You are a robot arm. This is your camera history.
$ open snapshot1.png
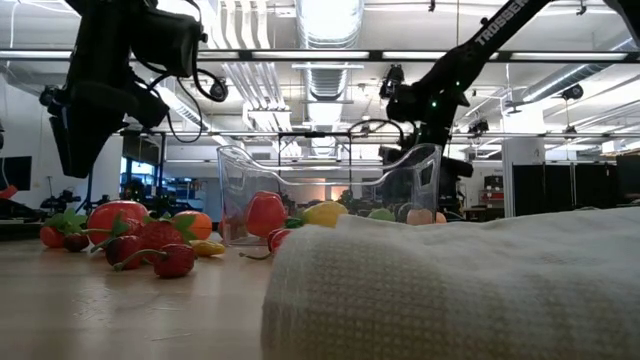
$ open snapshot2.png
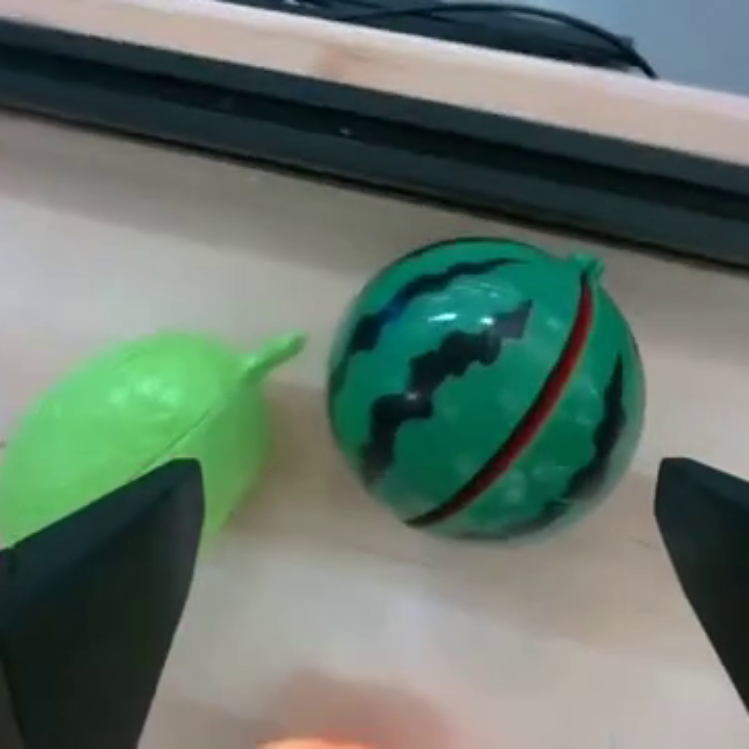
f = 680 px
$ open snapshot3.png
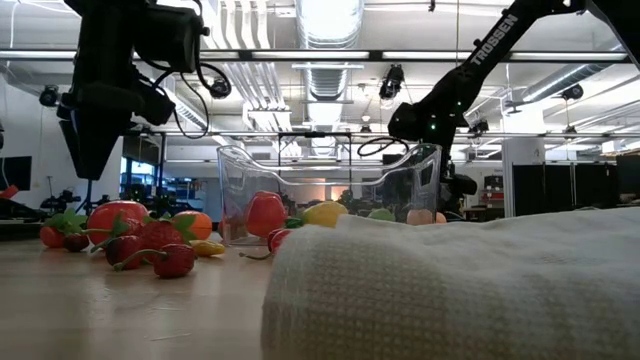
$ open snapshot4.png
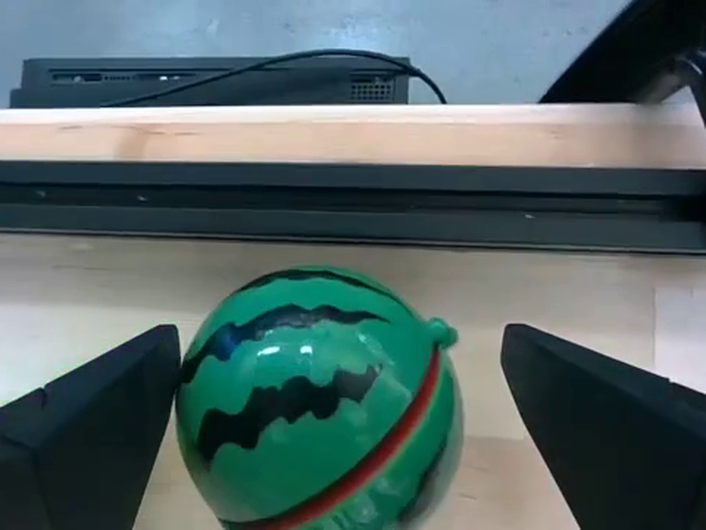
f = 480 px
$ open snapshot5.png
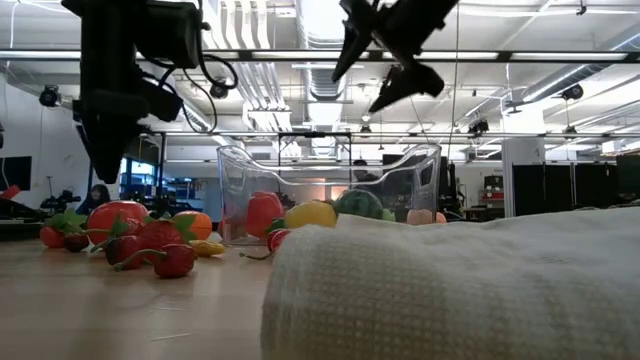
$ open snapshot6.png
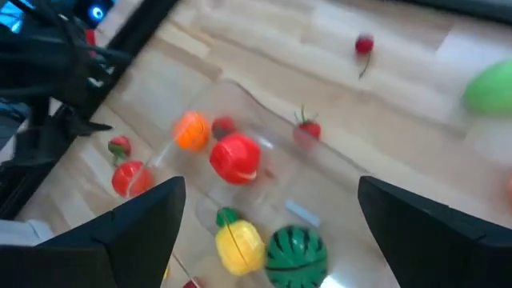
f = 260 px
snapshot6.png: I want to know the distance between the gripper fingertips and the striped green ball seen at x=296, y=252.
0.156 metres
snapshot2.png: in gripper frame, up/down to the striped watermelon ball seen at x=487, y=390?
0.009 metres up
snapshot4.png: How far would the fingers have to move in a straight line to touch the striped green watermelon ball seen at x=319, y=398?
0.026 metres
